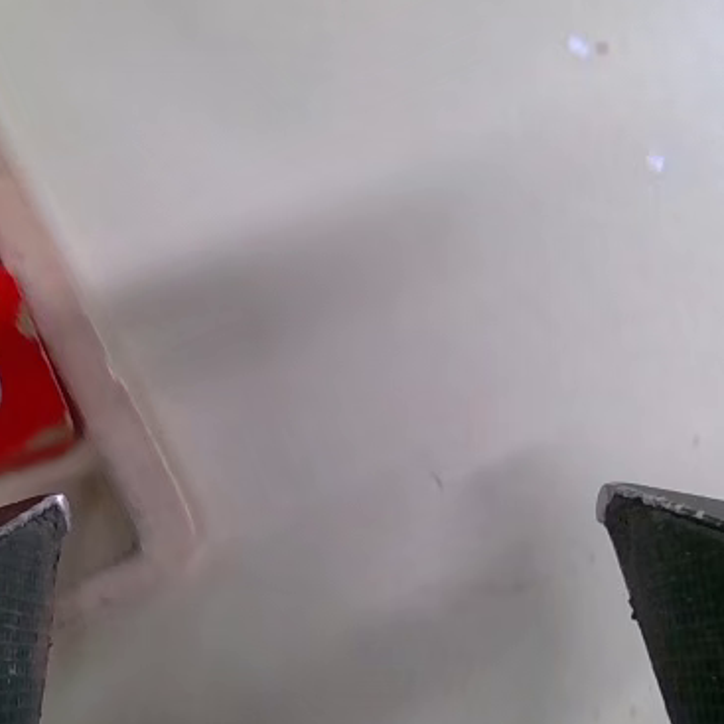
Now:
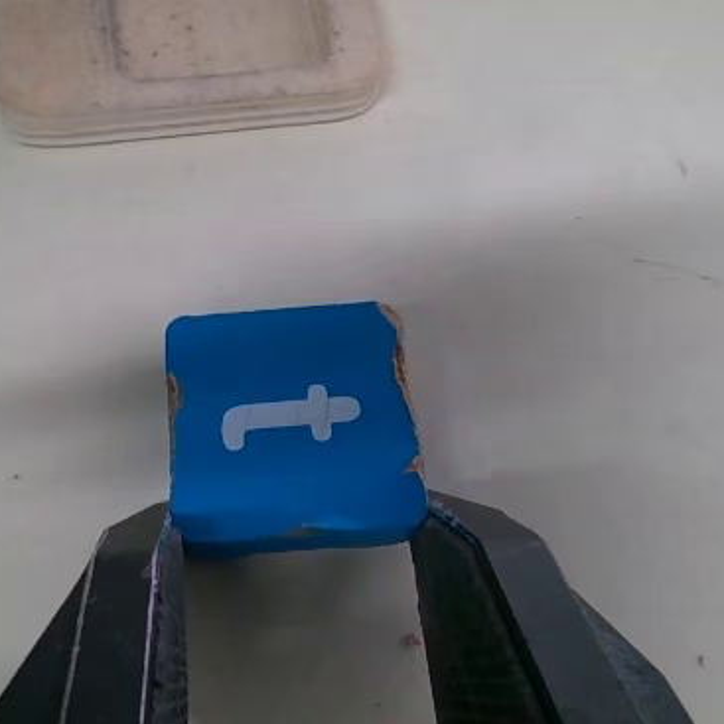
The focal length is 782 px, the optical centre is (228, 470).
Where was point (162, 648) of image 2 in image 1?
on the gripper
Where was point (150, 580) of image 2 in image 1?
on the gripper
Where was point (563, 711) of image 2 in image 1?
on the gripper
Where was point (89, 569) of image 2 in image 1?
on the gripper
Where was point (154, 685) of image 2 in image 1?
on the gripper
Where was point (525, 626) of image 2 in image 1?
on the gripper
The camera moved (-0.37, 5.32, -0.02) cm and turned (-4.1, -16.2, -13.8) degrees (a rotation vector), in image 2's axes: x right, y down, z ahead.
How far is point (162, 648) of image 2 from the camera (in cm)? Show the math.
In image 1: it moves with the camera, so can't triangulate
Depth by eye ≈ 7.0 cm
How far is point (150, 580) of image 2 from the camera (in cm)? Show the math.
In image 1: it moves with the camera, so can't triangulate
Depth by eye ≈ 7.5 cm
